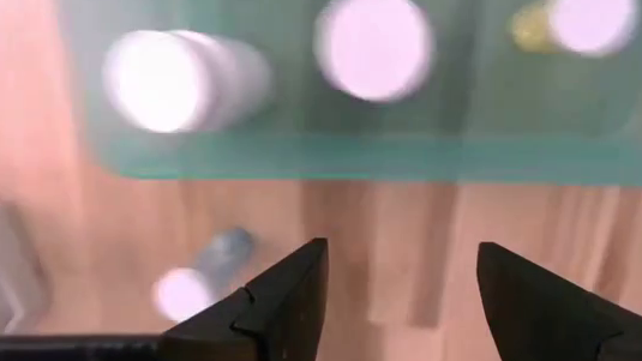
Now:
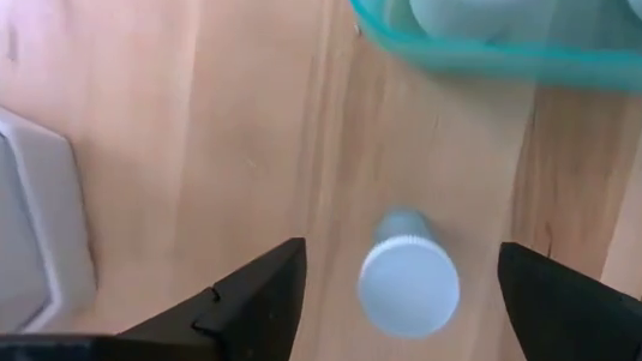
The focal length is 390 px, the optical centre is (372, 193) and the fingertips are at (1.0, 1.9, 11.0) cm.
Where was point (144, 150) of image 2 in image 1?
[56, 206]
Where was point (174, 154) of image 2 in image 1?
[77, 206]
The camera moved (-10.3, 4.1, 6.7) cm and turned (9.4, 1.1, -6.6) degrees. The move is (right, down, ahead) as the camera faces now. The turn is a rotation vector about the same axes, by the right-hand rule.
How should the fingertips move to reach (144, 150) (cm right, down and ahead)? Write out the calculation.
Match in image 1: (56, 206)
Lens distortion: small
Corrected for the turn = (56, 206) rotated by (-9.4, -1.1, 6.6) degrees = (37, 233)
Disparity in x = 37 - 144 = -107 px
Pixels from centre = 37 - 372 = -335 px
Depth = (focal length * move right - pixels from centre * move ahead) / disparity = (390 * (-10.3) - (-335) * 6.7) / (-107) = (-4017 - (-2244.5)) / (-107) = -1772.5 / (-107) = 16.6 cm
Right of the camera = (x - centre x) * depth / focal length = (144 - 372) * 16.6 / 390 = -9.7 cm
Down from the camera = (y - centre y) * depth / focal length = (150 - 193) * 16.6 / 390 = -1.8 cm
From the fingertips = (right, down, depth) - fingertips = (-9.7, -1.8, 16.6) - (1.0, 1.9, 11.0) = (-10.7, -3.7, 5.6) cm
Would the fingertips close on that exact spot? no
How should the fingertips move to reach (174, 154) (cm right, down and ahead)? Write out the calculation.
Match in image 1: (77, 206)
Lens distortion: small
Corrected for the turn = (77, 206) rotated by (-9.4, -1.1, 6.6) degrees = (58, 236)
Disparity in x = 58 - 174 = -116 px
Pixels from centre = 58 - 372 = -314 px
Depth = (focal length * move right - pixels from centre * move ahead) / disparity = (390 * (-10.3) - (-314) * 6.7) / (-116) = (-4017 - (-2103.8)) / (-116) = -1913.2 / (-116) = 16.5 cm
Right of the camera = (x - centre x) * depth / focal length = (174 - 372) * 16.5 / 390 = -8.4 cm
Down from the camera = (y - centre y) * depth / focal length = (154 - 193) * 16.5 / 390 = -1.6 cm
From the fingertips = (right, down, depth) - fingertips = (-8.4, -1.6, 16.5) - (1.0, 1.9, 11.0) = (-9.4, -3.5, 5.5) cm
Would the fingertips close on that exact spot? no
